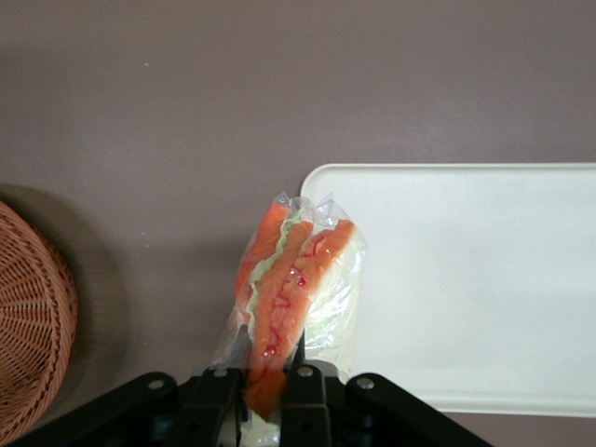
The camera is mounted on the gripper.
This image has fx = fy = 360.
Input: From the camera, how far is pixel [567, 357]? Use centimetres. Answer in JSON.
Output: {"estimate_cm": 38.5}
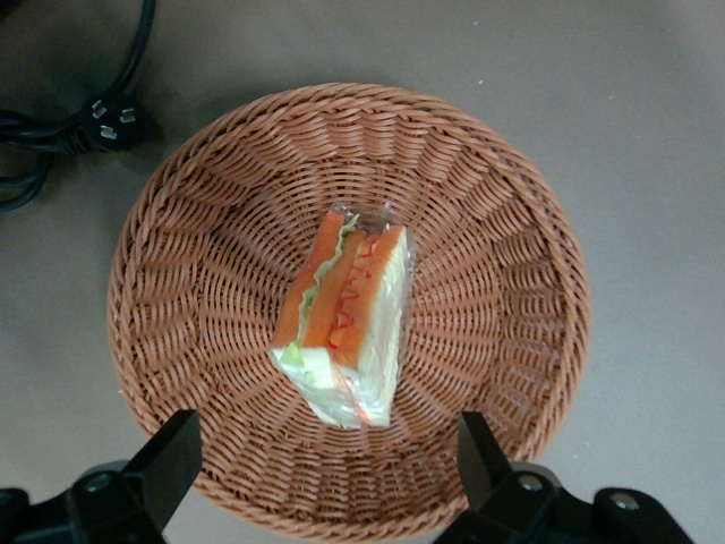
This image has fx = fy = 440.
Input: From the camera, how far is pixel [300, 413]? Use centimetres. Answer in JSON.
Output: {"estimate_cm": 32.0}
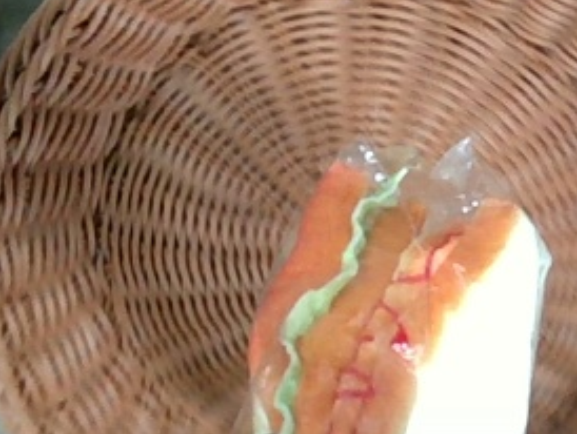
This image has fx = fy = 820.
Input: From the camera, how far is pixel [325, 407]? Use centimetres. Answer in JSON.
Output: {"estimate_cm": 14.7}
